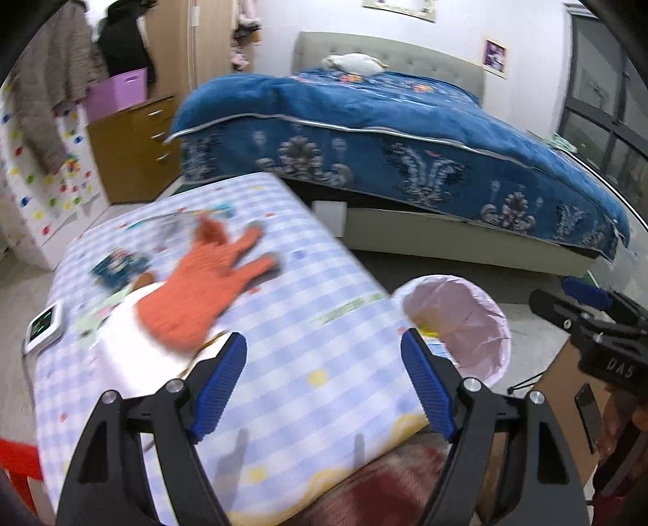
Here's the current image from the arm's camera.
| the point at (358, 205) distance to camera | 62.9 cm |
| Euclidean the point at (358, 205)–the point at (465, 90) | 230.6 cm |
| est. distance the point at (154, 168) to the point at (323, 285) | 143.2 cm |
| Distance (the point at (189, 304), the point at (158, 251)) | 13.7 cm |
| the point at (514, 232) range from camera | 60.3 cm |
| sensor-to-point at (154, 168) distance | 110.5 cm |
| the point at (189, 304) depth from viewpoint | 20.3 cm |
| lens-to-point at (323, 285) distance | 25.8 cm |
